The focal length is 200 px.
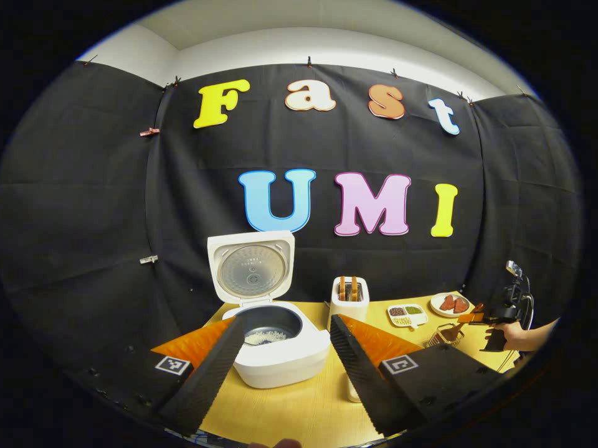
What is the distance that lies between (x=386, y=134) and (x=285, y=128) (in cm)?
46.3

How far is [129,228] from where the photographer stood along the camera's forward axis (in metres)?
0.665

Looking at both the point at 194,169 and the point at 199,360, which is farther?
the point at 194,169

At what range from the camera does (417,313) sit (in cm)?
63.2

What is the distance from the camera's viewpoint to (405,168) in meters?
0.775

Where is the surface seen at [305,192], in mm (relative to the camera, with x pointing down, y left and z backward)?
(-148, -28, -819)

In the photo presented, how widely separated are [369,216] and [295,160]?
41.5 centimetres

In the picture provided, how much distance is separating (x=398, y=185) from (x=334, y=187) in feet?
0.945

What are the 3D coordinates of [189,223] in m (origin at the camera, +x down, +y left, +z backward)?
(-0.006, 0.507, -0.831)

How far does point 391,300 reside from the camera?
81.7cm

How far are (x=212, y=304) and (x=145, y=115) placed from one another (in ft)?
4.026

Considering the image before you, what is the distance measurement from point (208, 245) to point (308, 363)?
1.300 ft

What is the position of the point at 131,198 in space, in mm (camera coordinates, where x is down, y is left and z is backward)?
(-137, 772, -678)

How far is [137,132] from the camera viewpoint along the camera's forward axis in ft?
2.150

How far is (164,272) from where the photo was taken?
82.9cm

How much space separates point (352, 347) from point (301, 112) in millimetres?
941

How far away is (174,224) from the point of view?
0.829 metres

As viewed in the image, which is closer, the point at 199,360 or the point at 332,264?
the point at 199,360

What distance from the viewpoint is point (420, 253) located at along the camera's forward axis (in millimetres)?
791

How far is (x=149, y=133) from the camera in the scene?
0.723m
